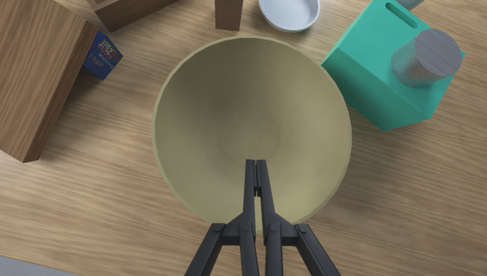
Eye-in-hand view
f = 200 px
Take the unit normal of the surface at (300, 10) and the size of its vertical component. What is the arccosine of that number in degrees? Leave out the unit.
0
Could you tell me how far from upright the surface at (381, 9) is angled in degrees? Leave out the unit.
90
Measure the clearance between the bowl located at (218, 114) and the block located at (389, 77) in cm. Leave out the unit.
2.5
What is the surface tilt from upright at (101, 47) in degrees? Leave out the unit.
0
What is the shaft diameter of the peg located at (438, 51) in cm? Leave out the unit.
4.9
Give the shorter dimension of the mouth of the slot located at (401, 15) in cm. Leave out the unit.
1.0
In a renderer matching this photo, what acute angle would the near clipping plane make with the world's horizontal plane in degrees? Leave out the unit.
13
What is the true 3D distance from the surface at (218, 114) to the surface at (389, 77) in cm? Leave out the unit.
18.6
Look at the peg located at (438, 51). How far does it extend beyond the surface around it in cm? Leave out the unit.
2.7
